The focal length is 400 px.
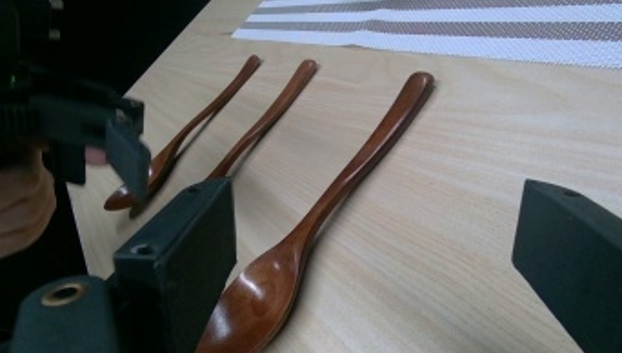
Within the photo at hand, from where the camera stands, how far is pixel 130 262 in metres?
0.065

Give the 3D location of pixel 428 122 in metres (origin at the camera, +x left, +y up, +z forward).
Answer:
(-0.060, 0.027, 0.197)

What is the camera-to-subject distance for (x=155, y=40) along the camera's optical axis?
2.722 ft

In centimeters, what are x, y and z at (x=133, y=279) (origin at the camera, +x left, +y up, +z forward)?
(2.9, -1.7, 6.6)

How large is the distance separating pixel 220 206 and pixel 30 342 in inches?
1.71

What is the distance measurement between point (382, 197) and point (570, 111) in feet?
0.284

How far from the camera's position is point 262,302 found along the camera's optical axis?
182 mm

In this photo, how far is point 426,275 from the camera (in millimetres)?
152

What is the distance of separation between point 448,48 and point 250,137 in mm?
143

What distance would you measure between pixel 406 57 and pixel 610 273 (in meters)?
0.196

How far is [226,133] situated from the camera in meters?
0.325

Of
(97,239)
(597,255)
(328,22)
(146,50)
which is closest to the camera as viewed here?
(597,255)

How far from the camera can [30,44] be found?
8.63 inches

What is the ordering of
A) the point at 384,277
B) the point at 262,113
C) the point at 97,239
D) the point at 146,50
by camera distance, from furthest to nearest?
the point at 146,50 > the point at 97,239 > the point at 262,113 > the point at 384,277

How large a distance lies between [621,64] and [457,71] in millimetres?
73

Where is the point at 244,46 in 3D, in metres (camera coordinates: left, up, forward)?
(0.068, 0.136, 0.414)

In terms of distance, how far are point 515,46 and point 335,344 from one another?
6.47 inches

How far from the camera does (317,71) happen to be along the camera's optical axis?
295mm

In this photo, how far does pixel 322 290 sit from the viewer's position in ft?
0.587

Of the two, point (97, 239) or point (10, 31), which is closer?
point (10, 31)

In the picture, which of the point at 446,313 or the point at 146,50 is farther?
the point at 146,50

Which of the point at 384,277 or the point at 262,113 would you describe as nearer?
the point at 384,277

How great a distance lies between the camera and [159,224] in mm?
76
